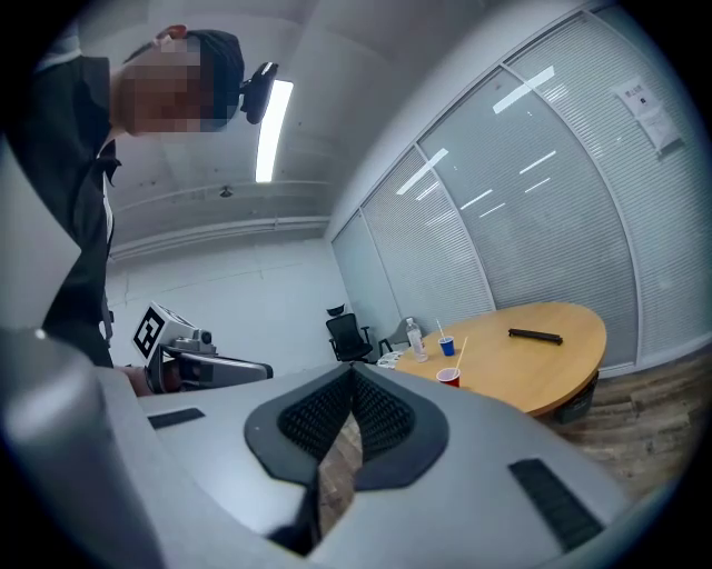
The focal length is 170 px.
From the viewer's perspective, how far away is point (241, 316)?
2449mm

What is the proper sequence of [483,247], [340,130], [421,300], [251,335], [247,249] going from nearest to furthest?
1. [483,247]
2. [421,300]
3. [340,130]
4. [251,335]
5. [247,249]

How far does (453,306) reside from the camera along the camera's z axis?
4.768 feet

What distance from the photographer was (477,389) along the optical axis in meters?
0.401

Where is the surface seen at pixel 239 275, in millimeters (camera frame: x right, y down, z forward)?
(-2018, -115, 2586)

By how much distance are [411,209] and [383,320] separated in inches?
60.71

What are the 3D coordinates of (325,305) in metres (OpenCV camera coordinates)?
(-0.556, 0.431, 3.031)

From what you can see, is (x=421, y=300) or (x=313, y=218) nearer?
(x=421, y=300)

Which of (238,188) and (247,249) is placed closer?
(238,188)

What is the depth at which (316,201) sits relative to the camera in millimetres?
3268

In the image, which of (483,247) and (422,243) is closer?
(483,247)

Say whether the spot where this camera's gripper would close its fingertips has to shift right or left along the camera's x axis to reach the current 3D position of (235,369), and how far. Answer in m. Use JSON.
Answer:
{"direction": "left", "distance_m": 0.114}

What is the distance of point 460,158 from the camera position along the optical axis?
106.1 cm

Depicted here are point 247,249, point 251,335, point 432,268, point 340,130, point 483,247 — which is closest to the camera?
point 483,247

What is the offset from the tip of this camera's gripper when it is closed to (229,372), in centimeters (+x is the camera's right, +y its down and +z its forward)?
(-11.9, 3.8, 2.6)

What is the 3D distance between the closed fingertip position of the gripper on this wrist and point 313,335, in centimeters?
294.3

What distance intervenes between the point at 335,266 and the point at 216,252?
226.3 centimetres

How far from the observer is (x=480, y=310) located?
1.237 metres

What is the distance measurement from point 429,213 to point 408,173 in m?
0.501

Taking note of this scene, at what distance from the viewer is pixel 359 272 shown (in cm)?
265.8

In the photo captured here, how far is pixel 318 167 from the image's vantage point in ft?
8.902

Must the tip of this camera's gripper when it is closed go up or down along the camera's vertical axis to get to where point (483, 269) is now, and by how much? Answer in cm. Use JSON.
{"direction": "up", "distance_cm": 15.0}

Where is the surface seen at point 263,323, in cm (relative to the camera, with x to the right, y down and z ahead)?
(-154.2, 70.7, 255.0)

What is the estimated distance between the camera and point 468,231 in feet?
3.904

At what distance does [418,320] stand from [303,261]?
2.277 meters

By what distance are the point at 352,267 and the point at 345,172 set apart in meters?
1.535

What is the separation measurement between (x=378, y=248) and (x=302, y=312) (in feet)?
5.668
